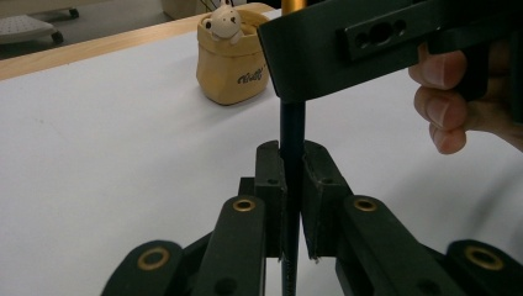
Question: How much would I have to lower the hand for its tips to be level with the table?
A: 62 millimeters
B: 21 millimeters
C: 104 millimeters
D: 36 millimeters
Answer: C

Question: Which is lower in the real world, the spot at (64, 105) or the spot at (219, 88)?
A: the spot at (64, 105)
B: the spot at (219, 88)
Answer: A

